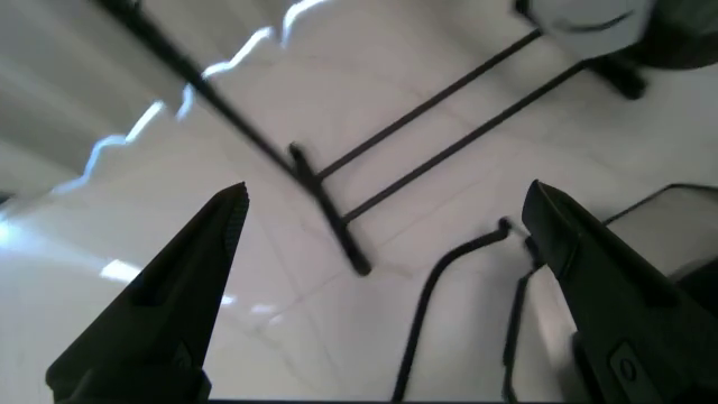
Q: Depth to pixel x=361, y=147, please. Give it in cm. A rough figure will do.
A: 94 centimeters
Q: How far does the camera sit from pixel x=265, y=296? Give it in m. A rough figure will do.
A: 0.87 meters
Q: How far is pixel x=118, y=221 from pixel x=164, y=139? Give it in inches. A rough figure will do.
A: 11 inches
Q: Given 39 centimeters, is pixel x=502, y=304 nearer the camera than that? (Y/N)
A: N
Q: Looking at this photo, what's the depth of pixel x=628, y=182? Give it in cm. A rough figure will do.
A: 74 centimeters
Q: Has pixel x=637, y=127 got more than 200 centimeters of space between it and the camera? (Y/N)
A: N
